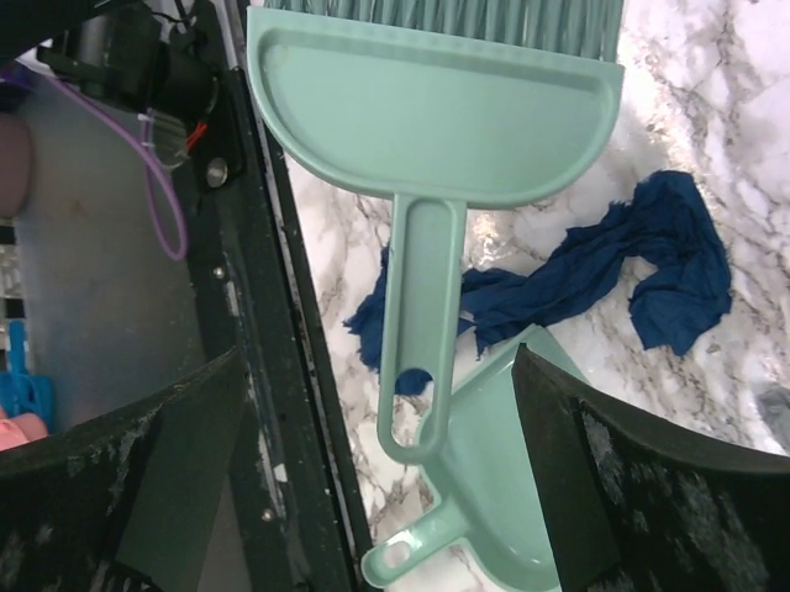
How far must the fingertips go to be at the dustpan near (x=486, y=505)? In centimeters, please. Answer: 24.0 centimeters
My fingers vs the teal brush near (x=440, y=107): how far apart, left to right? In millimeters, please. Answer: 19 millimeters right
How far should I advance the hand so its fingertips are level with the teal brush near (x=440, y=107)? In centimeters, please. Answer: 5.5 centimeters
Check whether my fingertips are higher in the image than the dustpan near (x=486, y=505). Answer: yes
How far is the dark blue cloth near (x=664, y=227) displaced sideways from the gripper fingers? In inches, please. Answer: 6.2 inches right
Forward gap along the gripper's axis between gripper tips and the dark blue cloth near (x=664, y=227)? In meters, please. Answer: 0.123 meters
